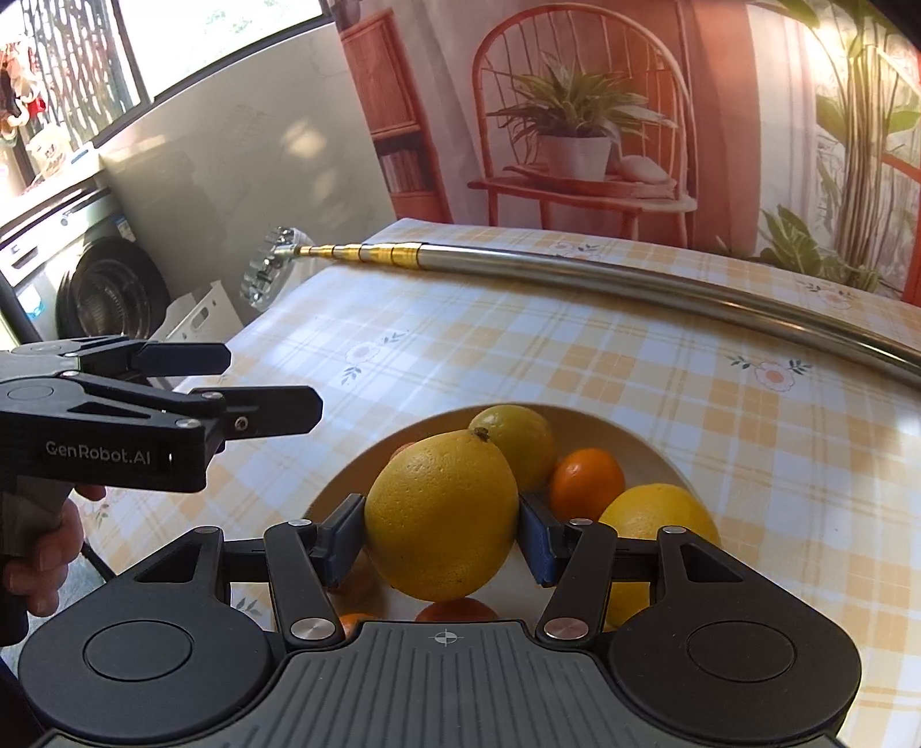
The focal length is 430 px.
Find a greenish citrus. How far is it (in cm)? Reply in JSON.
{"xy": [516, 438], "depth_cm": 19.2}
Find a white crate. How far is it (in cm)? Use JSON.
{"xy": [196, 323], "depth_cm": 103.8}
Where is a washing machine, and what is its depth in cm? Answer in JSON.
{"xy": [110, 294], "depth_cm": 108.7}
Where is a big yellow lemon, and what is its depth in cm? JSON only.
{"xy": [441, 518], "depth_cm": 11.2}
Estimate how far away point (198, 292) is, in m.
1.185
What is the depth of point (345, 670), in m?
0.049
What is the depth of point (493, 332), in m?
0.334
